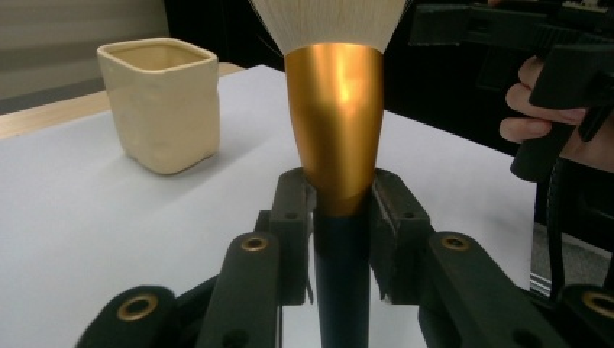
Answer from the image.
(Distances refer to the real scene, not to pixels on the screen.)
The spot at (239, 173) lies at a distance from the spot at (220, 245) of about 10 centimeters.
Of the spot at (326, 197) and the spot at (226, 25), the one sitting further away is the spot at (226, 25).
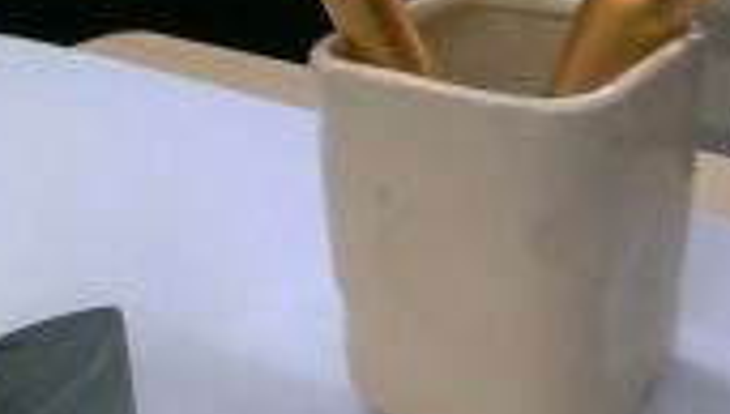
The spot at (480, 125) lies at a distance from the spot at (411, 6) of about 7 centimeters.
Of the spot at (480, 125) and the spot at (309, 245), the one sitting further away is the spot at (309, 245).
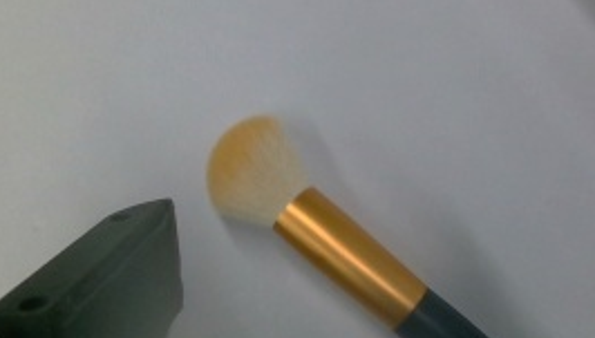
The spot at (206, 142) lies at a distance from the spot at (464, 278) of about 10 centimeters.
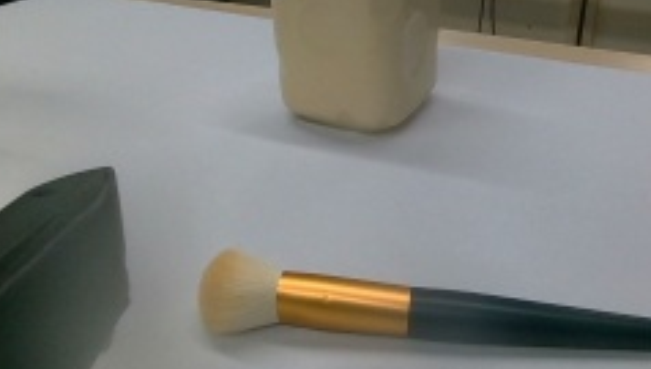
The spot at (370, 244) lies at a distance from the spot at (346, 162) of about 7 centimeters.
